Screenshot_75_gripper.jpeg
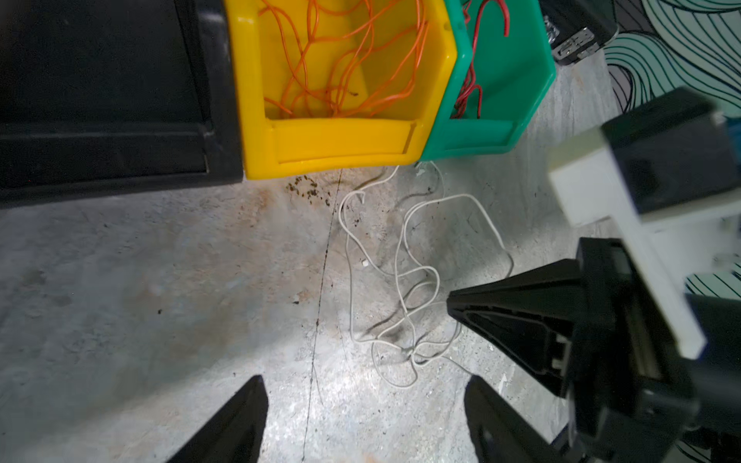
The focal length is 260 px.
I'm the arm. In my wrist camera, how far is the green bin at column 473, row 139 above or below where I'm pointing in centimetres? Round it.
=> Offset is 6 cm up.
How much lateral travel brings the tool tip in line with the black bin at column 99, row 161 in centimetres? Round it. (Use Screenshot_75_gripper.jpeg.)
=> Best guess: 10 cm to the left.
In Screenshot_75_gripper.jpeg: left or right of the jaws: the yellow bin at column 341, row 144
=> Looks like left.
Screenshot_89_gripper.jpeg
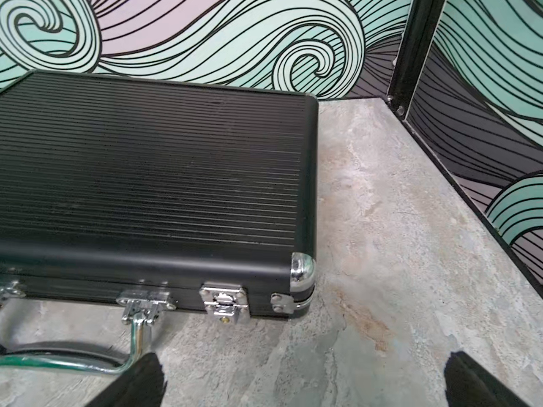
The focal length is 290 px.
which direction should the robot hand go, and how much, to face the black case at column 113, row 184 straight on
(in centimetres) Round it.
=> Adjust 13 cm to the left and 1 cm up.
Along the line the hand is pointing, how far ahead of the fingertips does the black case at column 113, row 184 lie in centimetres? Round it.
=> Estimated 12 cm.
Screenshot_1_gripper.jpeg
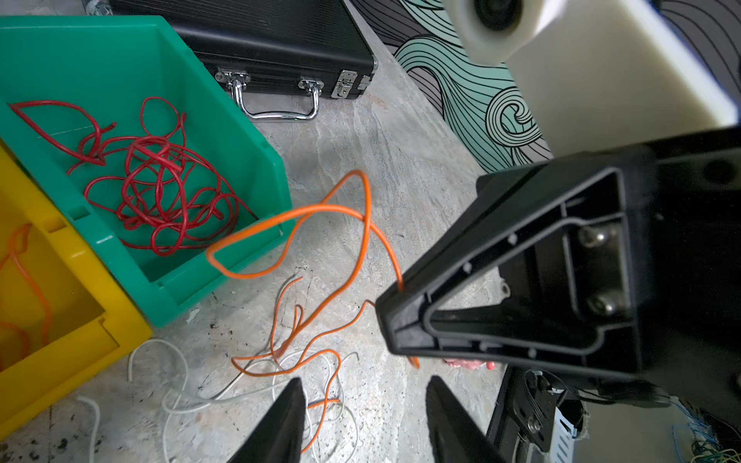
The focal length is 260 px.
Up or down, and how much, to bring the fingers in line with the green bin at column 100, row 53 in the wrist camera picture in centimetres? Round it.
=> You need 11 cm up.
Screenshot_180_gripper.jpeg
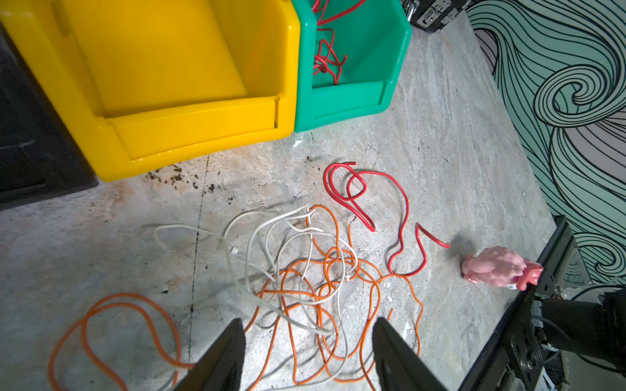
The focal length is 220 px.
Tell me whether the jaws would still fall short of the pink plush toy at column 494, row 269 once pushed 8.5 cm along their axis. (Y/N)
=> Y
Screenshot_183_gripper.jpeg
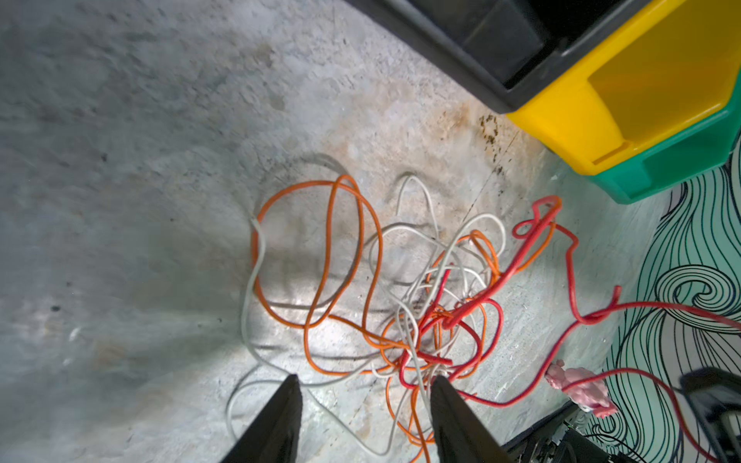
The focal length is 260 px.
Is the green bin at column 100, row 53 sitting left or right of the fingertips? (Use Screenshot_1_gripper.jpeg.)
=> Easy: left.
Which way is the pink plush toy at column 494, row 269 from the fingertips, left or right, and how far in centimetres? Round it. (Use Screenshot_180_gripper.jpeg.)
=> It comes to 20 cm to the right.
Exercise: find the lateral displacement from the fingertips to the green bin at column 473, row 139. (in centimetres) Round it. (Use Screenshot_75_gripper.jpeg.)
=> Something like 9 cm to the right.
